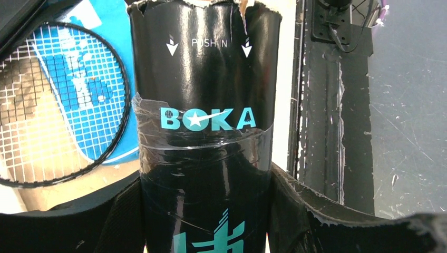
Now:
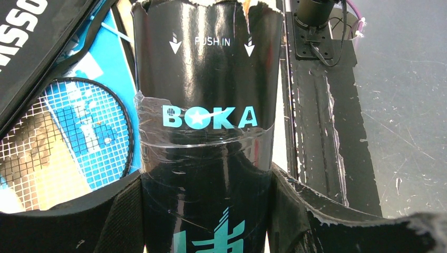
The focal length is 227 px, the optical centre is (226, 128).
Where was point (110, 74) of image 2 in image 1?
[110, 25]
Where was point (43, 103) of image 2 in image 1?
[31, 46]
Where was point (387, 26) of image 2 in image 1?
[409, 18]
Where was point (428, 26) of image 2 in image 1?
out of view
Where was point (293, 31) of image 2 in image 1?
[313, 9]
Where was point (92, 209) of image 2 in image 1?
on the gripper
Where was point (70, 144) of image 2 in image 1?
[60, 97]
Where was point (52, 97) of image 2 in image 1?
[42, 42]
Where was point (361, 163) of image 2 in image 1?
[361, 156]
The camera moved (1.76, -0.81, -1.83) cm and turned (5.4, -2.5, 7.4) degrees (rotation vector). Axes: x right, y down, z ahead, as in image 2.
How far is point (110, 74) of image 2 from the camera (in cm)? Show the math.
Match in image 1: (110, 25)
Lens distortion: small
Without the rotation = (110, 25) rotated by (-5.4, 2.5, -7.4) degrees = (116, 66)
Shift in y = 66 − 74 = -8 px, too small to triangulate
Depth ≈ 39.6 cm
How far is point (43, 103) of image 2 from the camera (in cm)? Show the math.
Match in image 1: (31, 46)
Lens distortion: small
Without the rotation = (31, 46) rotated by (-5.4, 2.5, -7.4) degrees = (45, 95)
Shift in y = 95 − 103 = -8 px, too small to triangulate
Depth ≈ 34.9 cm
